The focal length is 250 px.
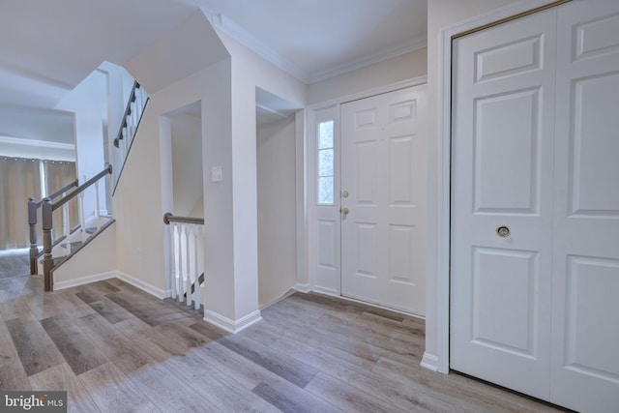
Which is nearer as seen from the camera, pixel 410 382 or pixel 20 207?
pixel 410 382

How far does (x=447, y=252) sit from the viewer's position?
58.7 inches

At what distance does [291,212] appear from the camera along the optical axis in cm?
291

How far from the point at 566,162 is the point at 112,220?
14.6ft

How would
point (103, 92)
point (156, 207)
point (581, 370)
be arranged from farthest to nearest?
point (103, 92) > point (156, 207) > point (581, 370)

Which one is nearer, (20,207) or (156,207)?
(156,207)

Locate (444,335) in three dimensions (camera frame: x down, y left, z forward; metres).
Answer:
(0.78, -0.82, 1.51)

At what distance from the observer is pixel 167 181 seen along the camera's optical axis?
8.62 ft

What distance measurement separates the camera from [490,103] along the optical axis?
1365mm

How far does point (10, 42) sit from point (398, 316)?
4.20 metres

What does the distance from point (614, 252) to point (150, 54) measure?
3.45 metres

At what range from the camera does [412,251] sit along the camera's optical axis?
7.31 ft

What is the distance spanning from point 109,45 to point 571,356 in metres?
3.88

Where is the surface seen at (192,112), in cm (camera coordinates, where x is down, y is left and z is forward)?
(-100, 124, 263)

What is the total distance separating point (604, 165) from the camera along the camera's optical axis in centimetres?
114

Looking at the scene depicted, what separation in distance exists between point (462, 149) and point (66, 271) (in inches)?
167

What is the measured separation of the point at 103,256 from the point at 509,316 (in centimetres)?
423

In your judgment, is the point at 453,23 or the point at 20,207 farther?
the point at 20,207

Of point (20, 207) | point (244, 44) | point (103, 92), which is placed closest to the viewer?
point (244, 44)

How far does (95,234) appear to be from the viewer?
3164 mm

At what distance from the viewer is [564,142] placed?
1.21 m

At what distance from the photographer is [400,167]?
224 centimetres

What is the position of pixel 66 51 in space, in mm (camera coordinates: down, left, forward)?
(-1453, 2285, 2328)
